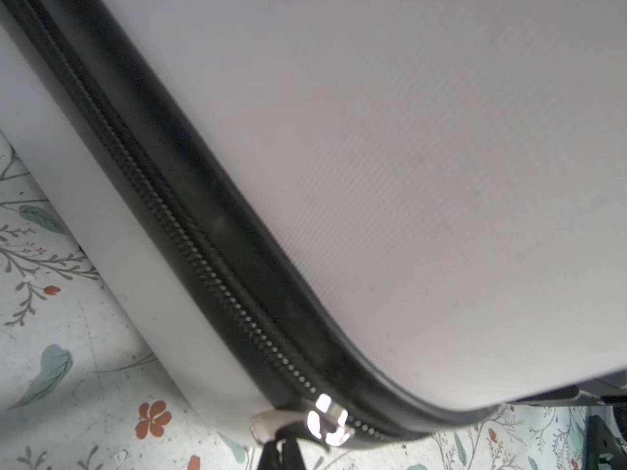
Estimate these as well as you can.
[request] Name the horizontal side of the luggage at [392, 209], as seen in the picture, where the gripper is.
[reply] Left.
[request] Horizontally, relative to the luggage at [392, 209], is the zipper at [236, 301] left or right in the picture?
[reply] Left.
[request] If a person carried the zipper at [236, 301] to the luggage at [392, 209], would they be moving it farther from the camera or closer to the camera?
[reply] Closer.
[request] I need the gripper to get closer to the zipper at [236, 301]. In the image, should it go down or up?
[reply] Up.
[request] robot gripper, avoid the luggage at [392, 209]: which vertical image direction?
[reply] Down.
